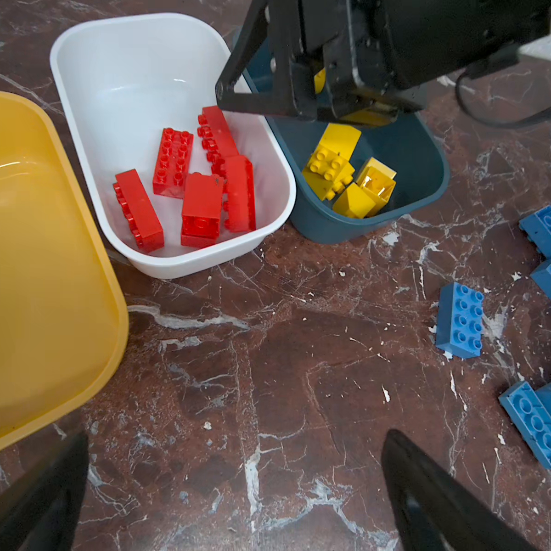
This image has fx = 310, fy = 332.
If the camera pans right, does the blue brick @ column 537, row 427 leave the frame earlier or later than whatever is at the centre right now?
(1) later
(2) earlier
(1)
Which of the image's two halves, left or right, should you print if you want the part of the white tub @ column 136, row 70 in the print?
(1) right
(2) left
(2)
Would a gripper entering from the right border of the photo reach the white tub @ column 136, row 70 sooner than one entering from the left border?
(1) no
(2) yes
(1)
